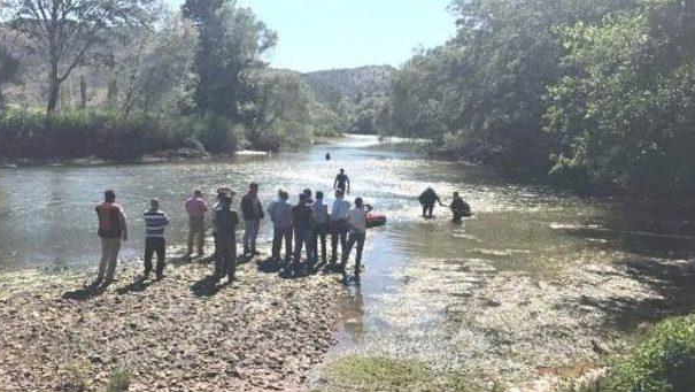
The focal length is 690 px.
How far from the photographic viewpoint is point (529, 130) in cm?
5430

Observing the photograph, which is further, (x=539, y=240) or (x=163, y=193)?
(x=163, y=193)

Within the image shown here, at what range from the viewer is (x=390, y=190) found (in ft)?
135

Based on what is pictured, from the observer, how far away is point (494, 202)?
35.9m

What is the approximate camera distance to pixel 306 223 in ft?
59.9

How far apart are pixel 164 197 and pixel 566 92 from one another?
20839mm

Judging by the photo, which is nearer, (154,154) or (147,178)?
(147,178)

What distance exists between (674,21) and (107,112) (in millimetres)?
62818

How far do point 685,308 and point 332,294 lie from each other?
795 cm

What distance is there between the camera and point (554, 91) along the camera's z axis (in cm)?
3279

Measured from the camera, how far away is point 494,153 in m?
66.1

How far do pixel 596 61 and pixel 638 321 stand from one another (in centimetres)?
1571

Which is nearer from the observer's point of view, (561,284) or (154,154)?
(561,284)

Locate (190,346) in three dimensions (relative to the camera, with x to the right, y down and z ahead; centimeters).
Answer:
(-268, 257, 1176)

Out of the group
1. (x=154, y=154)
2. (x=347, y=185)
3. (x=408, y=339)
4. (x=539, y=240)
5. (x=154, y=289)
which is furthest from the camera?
(x=154, y=154)

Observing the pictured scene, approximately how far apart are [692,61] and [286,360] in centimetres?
1636

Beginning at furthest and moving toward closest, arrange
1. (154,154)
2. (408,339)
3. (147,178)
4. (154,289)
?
(154,154)
(147,178)
(154,289)
(408,339)

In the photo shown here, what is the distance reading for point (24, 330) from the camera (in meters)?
12.2

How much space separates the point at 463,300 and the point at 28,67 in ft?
223

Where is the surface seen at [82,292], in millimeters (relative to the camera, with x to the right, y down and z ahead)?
(-5762, 2096, 15002)

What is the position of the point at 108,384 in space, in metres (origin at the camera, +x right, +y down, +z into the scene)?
(-3.48, 2.74, 10.04)

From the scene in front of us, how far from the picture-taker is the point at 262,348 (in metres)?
12.0

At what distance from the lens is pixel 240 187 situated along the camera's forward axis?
133 feet
